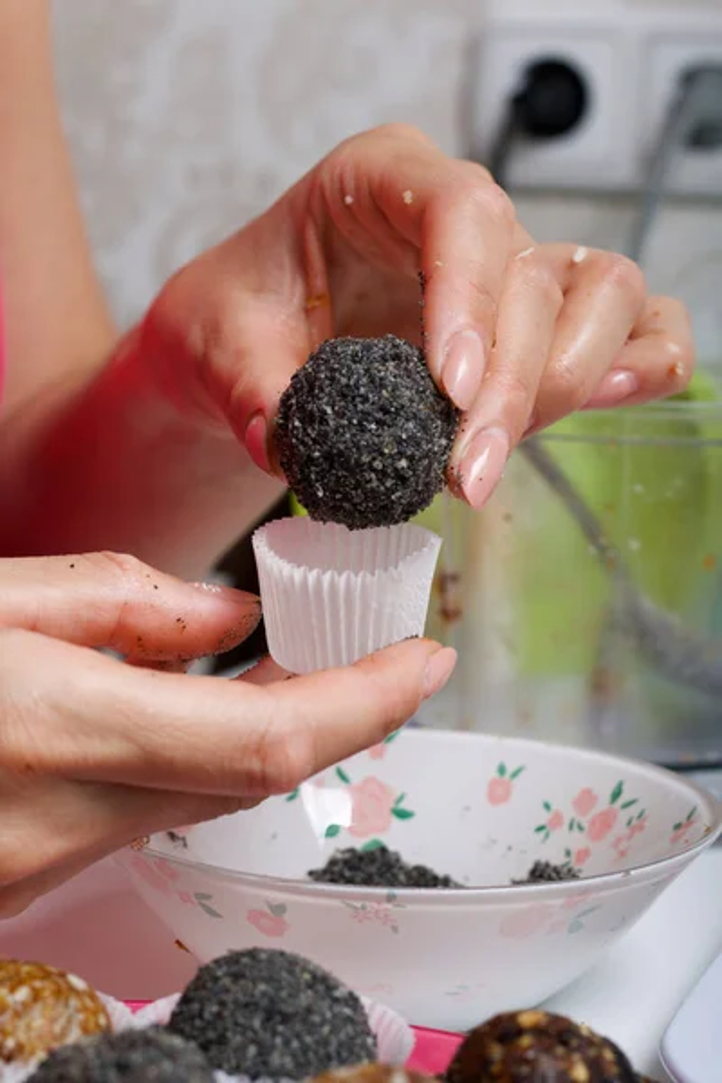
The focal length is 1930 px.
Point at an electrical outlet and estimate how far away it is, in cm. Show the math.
Location: (603, 98)
Edge pixels: (522, 11), (592, 186)
Size in the image = √((592 − 522)² + (186 − 11)²) = 188 px
True size ≈ 7.3 cm
Depth = focal length × true size ÷ size in the image = 1930 × 7.3 ÷ 188 = 74.9 cm
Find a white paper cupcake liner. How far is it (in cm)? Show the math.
Location: (342, 589)
Edge pixels: (264, 605), (434, 571)
Size in the image = √((434 − 264)² + (605 − 571)²) = 173 px
True size ≈ 4.0 cm
Depth = focal length × true size ÷ size in the image = 1930 × 4.0 ÷ 173 = 44.6 cm
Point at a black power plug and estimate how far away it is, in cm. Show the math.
Location: (542, 107)
Edge pixels: (490, 166), (576, 69)
Size in the image = √((576 − 490)² + (166 − 69)²) = 130 px
True size ≈ 5.0 cm
Depth = focal length × true size ÷ size in the image = 1930 × 5.0 ÷ 130 = 74.2 cm
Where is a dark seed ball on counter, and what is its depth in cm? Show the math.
Location: (273, 1017)
Edge pixels: (179, 1000), (372, 1035)
Size in the image = √((372 − 179)² + (1035 − 1000)²) = 196 px
True size ≈ 3.6 cm
Depth = focal length × true size ÷ size in the image = 1930 × 3.6 ÷ 196 = 35.4 cm
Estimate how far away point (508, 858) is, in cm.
49.1
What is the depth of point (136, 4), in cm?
78.7
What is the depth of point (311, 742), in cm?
37.0
